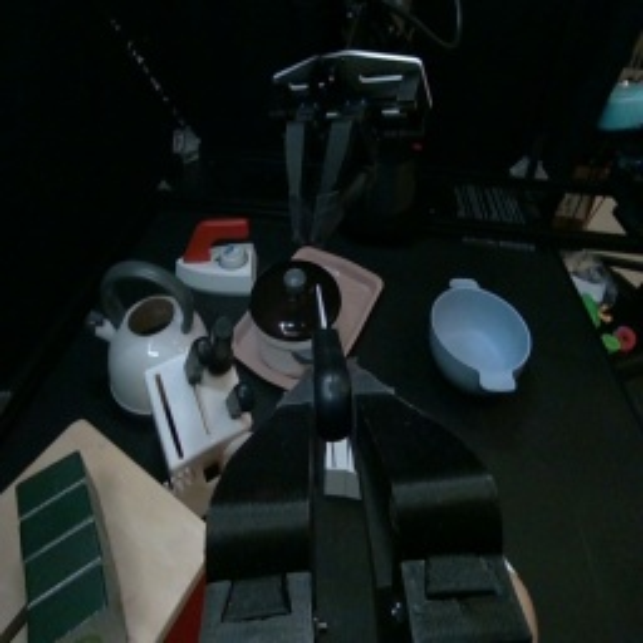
Locate a blue bowl with one point.
column 478, row 335
If I'm looking through this camera, how far away is the spot at pixel column 611, row 473, in meters? Number only.
0.390
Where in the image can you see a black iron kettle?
black iron kettle not visible
Kindly provide the distance between the spot at pixel column 182, row 109 and the spot at pixel column 222, row 365. Answer in meters. Number only.
0.593
